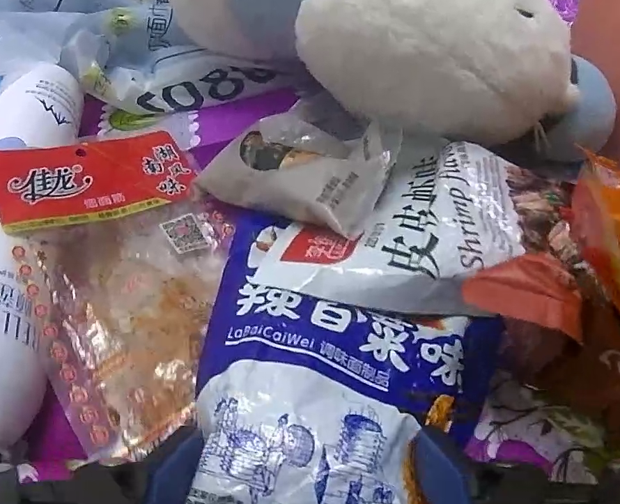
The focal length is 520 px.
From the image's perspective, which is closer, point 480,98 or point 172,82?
point 480,98

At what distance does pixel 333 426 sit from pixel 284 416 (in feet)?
0.05

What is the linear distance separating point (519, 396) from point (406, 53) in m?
0.14

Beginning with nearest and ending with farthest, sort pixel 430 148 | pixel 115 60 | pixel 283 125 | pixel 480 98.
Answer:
1. pixel 480 98
2. pixel 430 148
3. pixel 283 125
4. pixel 115 60

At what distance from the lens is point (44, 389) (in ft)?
0.59

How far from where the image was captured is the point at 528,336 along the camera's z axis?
0.18 m

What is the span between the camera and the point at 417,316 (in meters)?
0.18

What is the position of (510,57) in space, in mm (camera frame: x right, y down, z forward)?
(83, -84, 197)

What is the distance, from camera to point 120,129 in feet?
0.97

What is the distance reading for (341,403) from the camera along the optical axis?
0.15m

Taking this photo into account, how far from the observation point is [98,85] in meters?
0.29

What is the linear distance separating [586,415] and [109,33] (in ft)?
1.11

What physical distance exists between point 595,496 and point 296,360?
10.0cm

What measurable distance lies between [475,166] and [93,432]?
0.18 meters

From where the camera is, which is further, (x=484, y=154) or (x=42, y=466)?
(x=484, y=154)

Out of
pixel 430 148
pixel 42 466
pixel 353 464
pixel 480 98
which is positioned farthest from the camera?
pixel 430 148

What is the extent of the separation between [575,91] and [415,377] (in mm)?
172

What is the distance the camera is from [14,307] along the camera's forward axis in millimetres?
172

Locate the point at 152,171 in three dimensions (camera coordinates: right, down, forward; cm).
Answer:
(-7.8, -4.1, 25.0)

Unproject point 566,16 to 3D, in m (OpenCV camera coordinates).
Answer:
(0.244, -0.235, 0.424)

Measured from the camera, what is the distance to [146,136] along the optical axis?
0.26 metres

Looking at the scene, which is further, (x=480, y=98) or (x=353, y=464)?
(x=480, y=98)

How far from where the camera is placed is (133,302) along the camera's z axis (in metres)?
0.20
